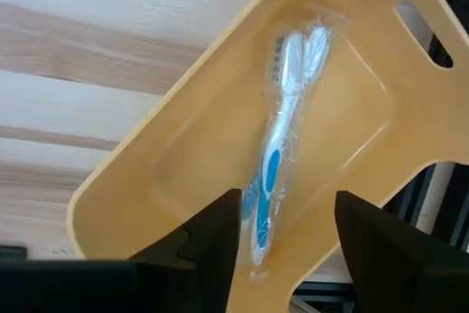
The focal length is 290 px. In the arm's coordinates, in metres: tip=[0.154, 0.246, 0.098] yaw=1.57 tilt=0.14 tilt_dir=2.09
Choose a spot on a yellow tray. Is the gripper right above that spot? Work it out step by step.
Yellow tray: at (396, 124)
Spot straight below the gripper: (256, 133)
Gap right in the picture ≈ 0.106 m
Gap up in the picture ≈ 0.007 m
Picture right, in the arm's axes = (cos(yaw), sin(yaw)) = (cos(1.57), sin(1.57)) = (0.001, 1.000)
Picture up, in the arm's axes = (-sin(yaw), cos(yaw)) = (-1.000, 0.001)
Move = gap right × picture right + gap up × picture up = 0.106 × (0.001, 1.000) + 0.007 × (-1.000, 0.001) = (-0.007, 0.106) m
Goal = tip + move = (0.154, 0.246) + (-0.007, 0.106) = (0.147, 0.352) m
Length of the move = √((-0.007)² + 0.106²) = 0.106 m
Lined up (within 0.02 m)? 0.106 ≥ 0.02, so no
